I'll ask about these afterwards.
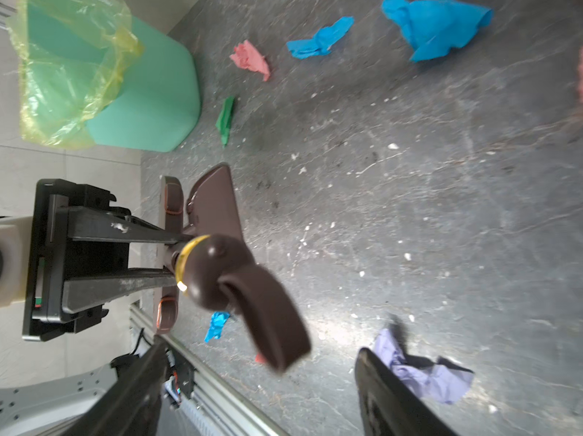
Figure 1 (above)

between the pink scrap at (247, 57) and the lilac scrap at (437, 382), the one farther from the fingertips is the pink scrap.
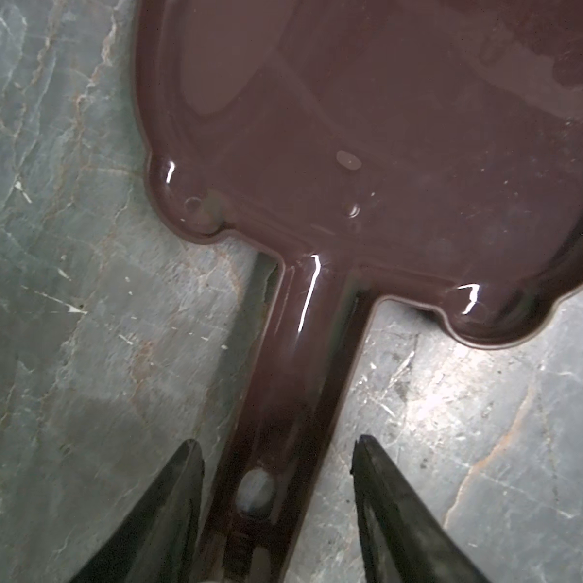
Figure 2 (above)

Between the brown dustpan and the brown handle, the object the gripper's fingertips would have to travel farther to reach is the brown dustpan.
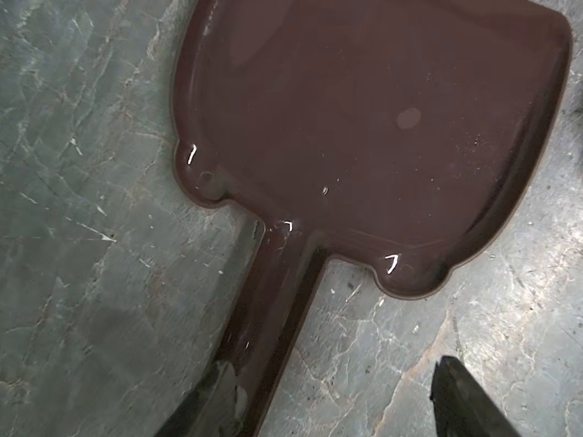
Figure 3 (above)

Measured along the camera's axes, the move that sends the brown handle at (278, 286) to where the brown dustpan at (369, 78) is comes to 4.2cm right, 9.1cm up and 1.3cm forward.
